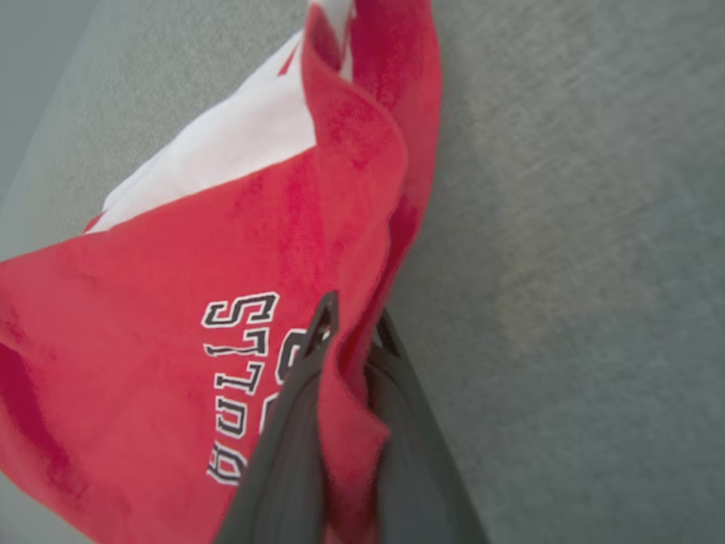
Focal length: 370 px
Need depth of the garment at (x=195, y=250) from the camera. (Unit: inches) 5.4 inches
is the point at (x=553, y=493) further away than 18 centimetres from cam No
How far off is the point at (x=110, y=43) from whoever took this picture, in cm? 19.9 centimetres
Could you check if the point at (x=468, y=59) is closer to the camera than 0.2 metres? Yes
